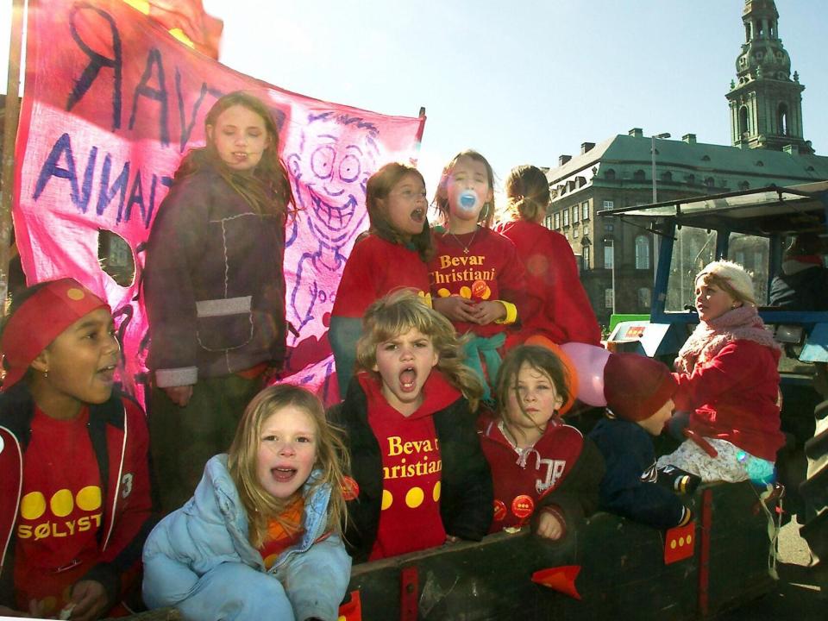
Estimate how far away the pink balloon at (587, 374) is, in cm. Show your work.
Opposite edges: (587, 343), (587, 404)
Actual size ≈ 25.6 cm
Size in pixels = 404 - 343 = 61 px
Focal length ≈ 660 px
Depth = focal length · actual size / size in pixels = 660 · 25.6 / 61 = 277.0 cm
